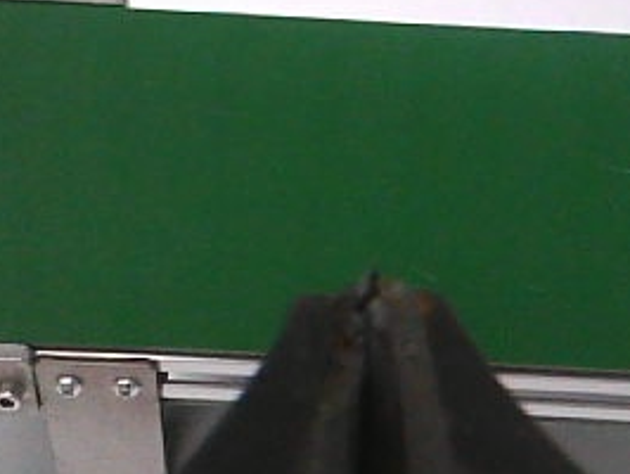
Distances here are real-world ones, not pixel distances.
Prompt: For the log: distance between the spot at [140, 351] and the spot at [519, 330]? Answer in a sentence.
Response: The straight-line distance between the spot at [140, 351] and the spot at [519, 330] is 10.6 centimetres.

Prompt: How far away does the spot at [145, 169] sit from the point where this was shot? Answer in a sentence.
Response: Measured from the camera, the spot at [145, 169] is 37.1 centimetres away.

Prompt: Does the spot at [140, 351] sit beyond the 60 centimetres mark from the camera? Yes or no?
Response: no

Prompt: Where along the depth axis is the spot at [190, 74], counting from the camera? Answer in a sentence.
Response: The camera is separated from the spot at [190, 74] by 40.0 centimetres.

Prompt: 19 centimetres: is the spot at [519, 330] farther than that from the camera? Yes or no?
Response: yes

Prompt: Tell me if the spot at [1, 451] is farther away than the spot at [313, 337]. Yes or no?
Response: yes

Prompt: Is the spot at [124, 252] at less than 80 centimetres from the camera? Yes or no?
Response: yes

